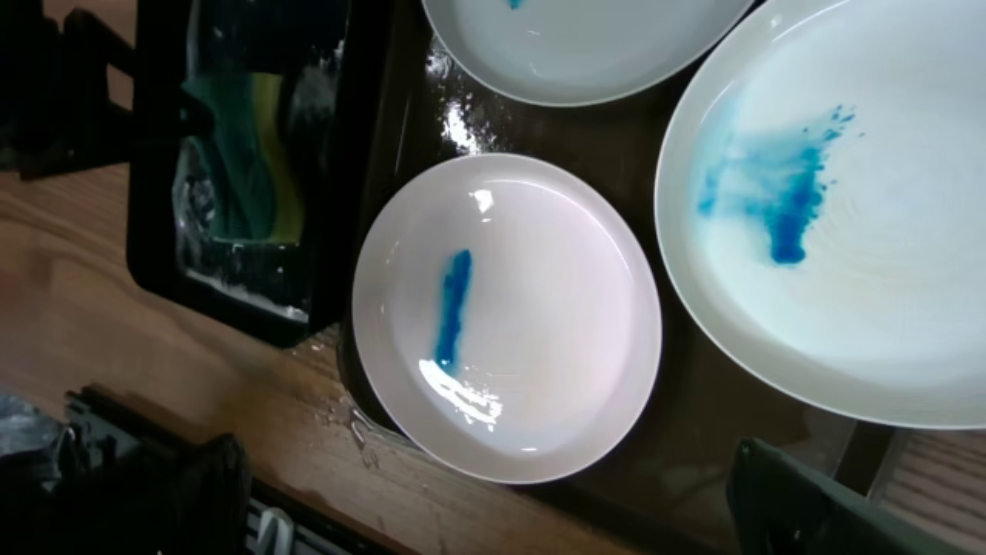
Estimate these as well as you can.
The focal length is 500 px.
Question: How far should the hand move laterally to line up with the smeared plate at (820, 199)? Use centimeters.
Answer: My estimate is 15.1 cm to the right.

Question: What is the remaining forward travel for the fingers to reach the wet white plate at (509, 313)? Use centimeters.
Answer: About 18.6 cm.

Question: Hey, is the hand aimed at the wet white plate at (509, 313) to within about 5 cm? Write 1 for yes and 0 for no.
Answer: 0

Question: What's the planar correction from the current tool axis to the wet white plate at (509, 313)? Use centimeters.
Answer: Go 1.1 cm to the right and 7.1 cm down.

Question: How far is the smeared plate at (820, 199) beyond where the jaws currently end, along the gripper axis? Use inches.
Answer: Estimated 5.9 in.

